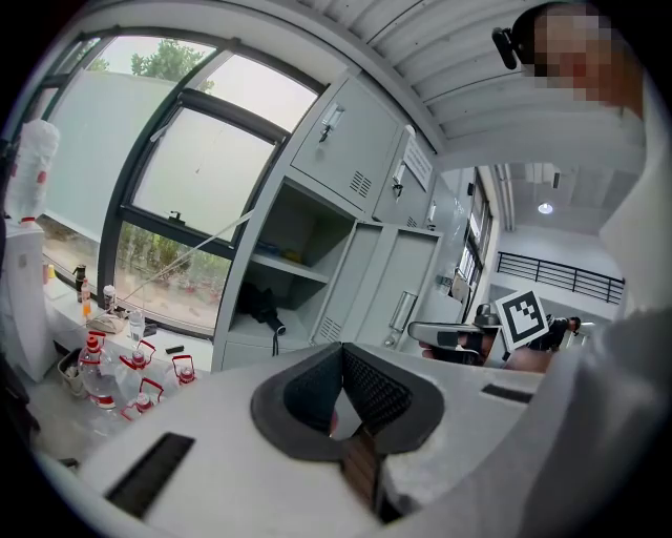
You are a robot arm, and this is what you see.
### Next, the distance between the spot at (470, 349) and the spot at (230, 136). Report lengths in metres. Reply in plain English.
About 1.411 m, straight-line.

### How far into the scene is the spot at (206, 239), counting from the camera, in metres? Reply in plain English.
I'd estimate 0.782 m.

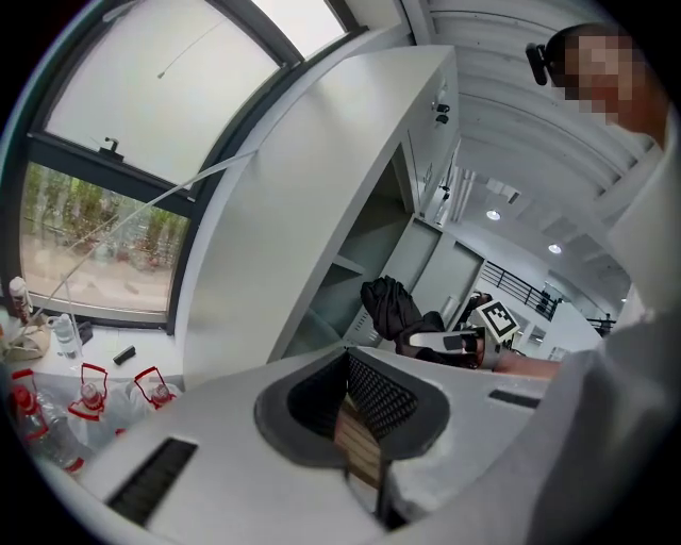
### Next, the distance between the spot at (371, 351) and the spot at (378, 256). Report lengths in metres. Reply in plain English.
About 0.393 m, straight-line.

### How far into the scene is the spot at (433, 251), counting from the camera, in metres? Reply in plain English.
I'd estimate 0.406 m.

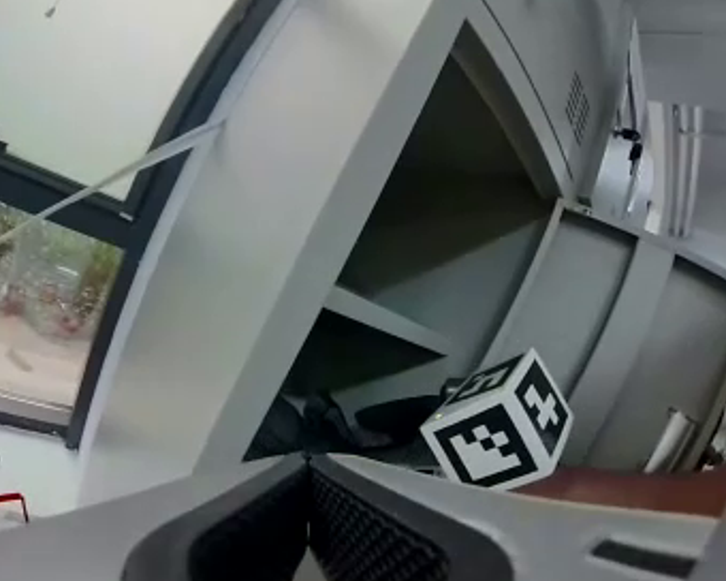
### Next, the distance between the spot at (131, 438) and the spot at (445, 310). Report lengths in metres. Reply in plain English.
About 0.419 m, straight-line.

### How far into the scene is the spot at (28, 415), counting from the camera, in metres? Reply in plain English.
I'd estimate 0.576 m.

